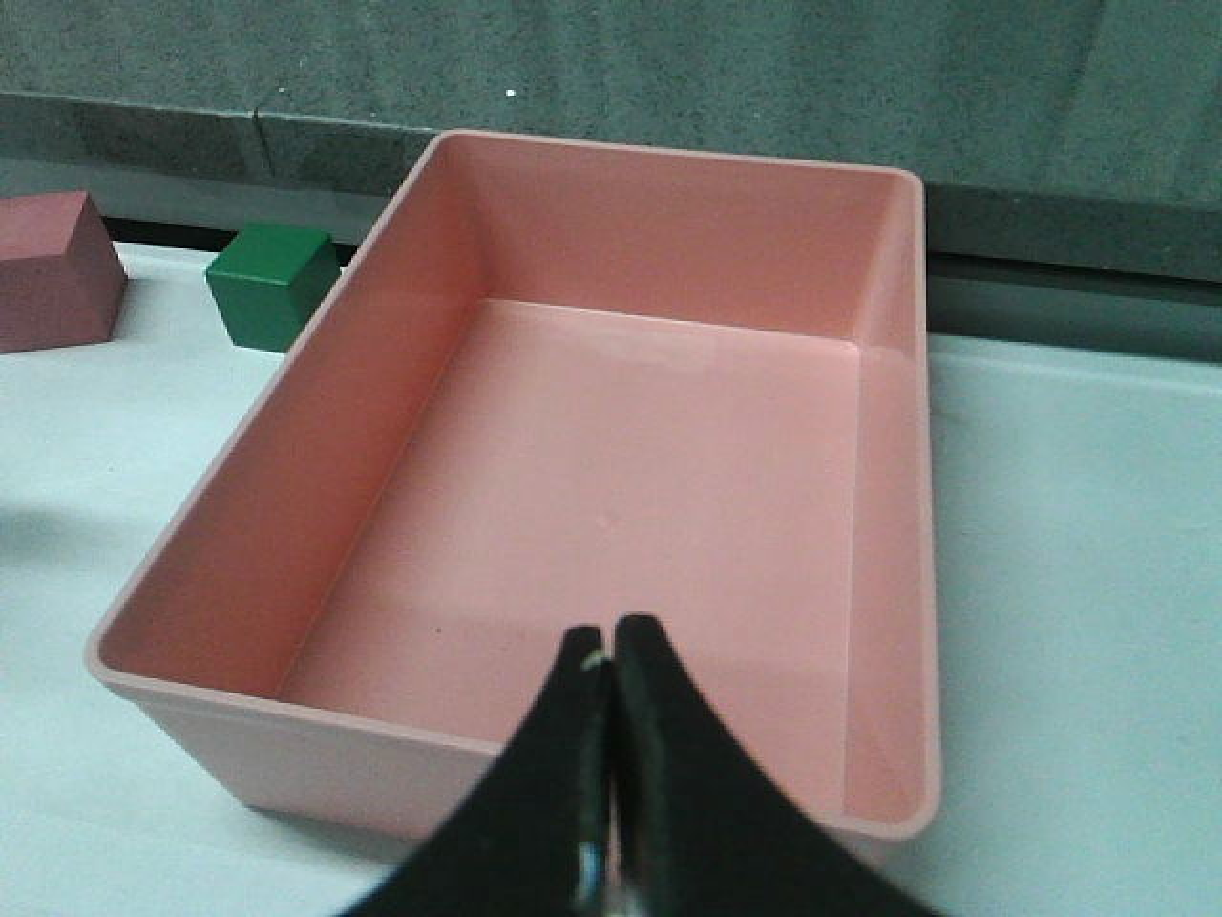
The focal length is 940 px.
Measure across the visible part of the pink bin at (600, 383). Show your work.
Physical span ≈ 24.1 cm
Edge pixels: (206, 474), (929, 504)
Span in the image = √((929 − 206)² + (504 − 474)²) = 724 px
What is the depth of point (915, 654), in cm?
27.8
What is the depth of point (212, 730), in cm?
28.2
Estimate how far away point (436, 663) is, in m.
0.377
